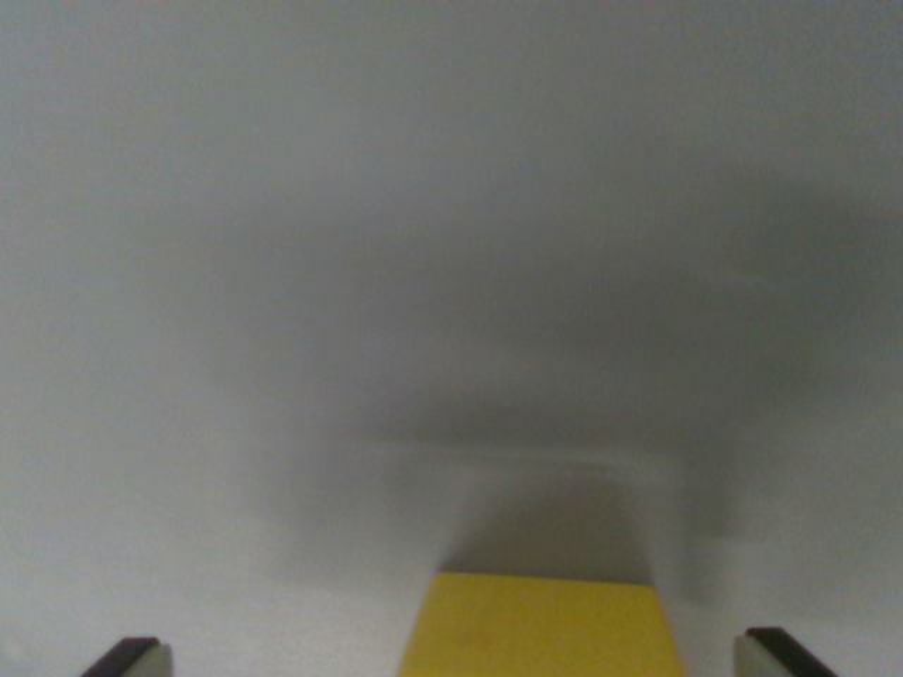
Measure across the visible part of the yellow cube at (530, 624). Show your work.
Physical size ≈ 4.3 cm
Edge pixels: (416, 624), (665, 624)
Size in the image = 665 − 416 = 249 px
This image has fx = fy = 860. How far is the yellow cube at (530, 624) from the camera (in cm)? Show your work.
Distance from the camera = focal length × physical size ÷ size in the image = 860 × 4.3 ÷ 249 = 14.9 cm
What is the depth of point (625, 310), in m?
0.161
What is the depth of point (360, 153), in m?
0.162
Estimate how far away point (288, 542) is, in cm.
17.1
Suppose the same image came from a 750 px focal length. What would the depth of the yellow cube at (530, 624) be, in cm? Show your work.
Distance from the camera = focal length × physical size ÷ size in the image = 750 × 4.3 ÷ 249 = 13.0 cm
